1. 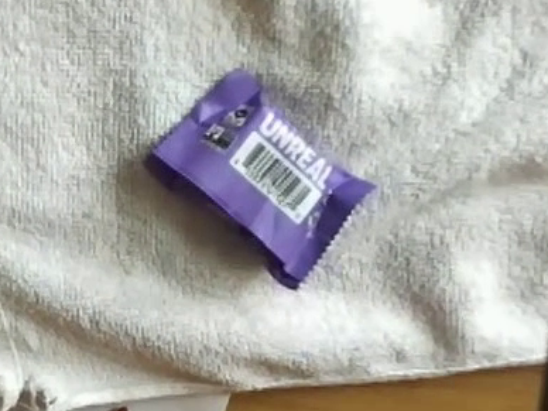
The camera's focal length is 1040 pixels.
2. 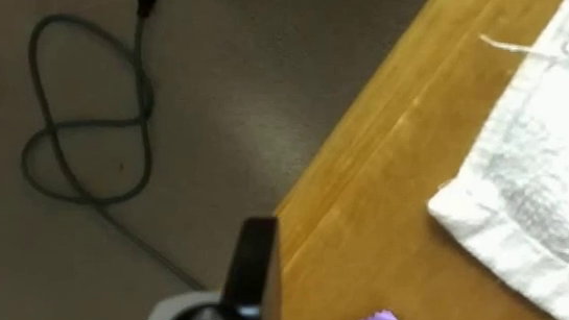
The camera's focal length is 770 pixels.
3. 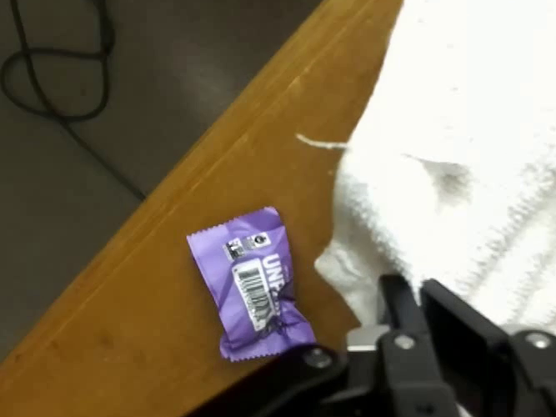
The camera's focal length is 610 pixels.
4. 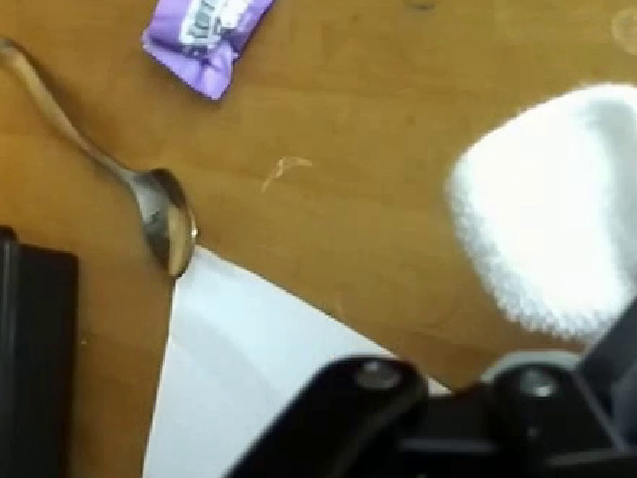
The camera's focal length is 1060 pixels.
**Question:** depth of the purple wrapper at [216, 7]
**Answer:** 18.1 inches

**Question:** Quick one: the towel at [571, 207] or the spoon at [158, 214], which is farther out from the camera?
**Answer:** the spoon

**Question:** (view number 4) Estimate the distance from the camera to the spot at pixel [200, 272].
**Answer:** 20.0 inches

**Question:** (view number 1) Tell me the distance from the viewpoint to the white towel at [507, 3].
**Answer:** 14.6 inches

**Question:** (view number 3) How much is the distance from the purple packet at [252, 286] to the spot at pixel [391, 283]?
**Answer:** 4.9 inches

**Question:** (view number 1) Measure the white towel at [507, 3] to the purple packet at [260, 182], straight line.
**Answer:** 4.0 inches

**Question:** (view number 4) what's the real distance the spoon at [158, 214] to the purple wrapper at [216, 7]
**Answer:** 4.1 inches

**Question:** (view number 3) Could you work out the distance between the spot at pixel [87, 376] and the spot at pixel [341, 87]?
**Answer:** 9.6 inches

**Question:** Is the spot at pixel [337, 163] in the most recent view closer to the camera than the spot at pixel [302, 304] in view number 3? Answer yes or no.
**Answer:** no

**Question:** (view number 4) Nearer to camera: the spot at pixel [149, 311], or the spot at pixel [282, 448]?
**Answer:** the spot at pixel [282, 448]

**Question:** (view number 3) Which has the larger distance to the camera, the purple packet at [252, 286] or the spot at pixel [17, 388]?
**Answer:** the spot at pixel [17, 388]

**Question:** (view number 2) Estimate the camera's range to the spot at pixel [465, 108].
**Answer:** 7.9 inches

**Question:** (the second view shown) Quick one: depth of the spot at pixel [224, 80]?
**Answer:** 45.3 inches

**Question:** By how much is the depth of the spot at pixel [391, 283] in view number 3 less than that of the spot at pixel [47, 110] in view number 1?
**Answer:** 7.4 inches

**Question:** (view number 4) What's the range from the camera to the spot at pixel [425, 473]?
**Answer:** 4.3 inches

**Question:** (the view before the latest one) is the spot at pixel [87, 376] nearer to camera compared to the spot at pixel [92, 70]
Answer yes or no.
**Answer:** yes

